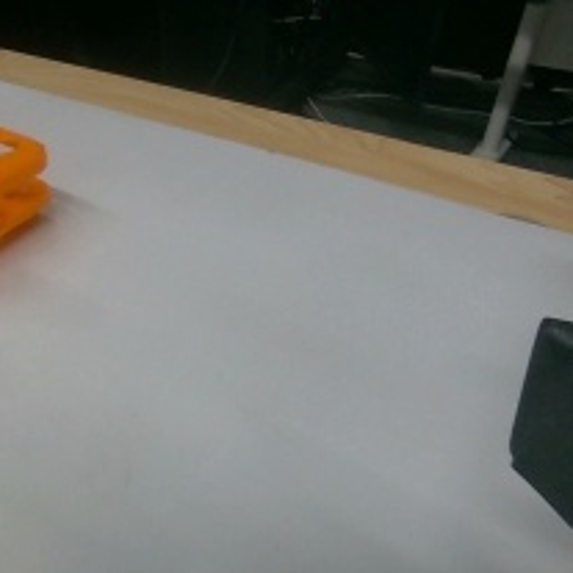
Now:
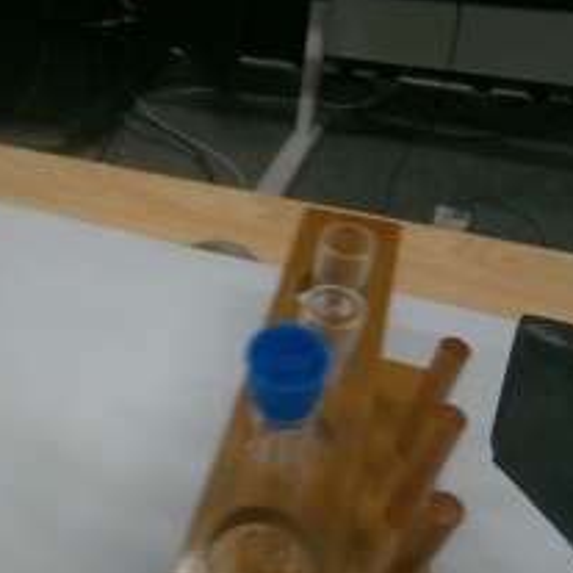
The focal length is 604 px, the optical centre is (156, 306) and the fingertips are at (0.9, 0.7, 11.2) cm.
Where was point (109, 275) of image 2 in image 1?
[417, 232]
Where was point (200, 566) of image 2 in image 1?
out of view
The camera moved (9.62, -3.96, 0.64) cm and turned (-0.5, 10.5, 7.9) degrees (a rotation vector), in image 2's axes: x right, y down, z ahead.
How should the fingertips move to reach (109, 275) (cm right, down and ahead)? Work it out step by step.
Match in image 1: (417, 232)
Lens distortion: small
Corrected for the turn = (417, 232) rotated by (0.5, -10.5, -7.9) degrees = (283, 205)
Shift in x = 283 - 109 = 174 px
Pixels from centre = 283 - 156 = 127 px
Depth = (focal length * move right - pixels from centre * move ahead) / shift = (604 * 9.62 - 127 * 0.64) / 174 = (5810.48 - 81.28) / 174 = 5729.2 / 174 = 32.9 cm
Right of the camera = (x - centre x) * depth / focal length = (109 - 156) * 32.9 / 604 = -2.6 cm
Down from the camera = (y - centre y) * depth / focal length = (275 - 306) * 32.9 / 604 = -1.7 cm
Offset = (right, down, depth) - fingertips = (-2.6, -1.7, 32.9) - (0.9, 0.7, 11.2) = (-3.5, -2.4, 21.7) cm
Between the fingers? no
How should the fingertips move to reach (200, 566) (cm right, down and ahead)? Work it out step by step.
Match in image 1: out of view, so can't triangulate
Estimated depth ~ 13.2 cm
Right of the camera = (x - centre x) * depth / focal length = (200 - 156) * 13.2 / 604 = 1.0 cm
Down from the camera = (y - centre y) * depth / focal length = (566 - 306) * 13.2 / 604 = 5.7 cm
Offset = (right, down, depth) - fingertips = (1.0, 5.7, 13.2) - (0.9, 0.7, 11.2) = (0.1, 5.0, 2.0) cm
Between the fingers? no
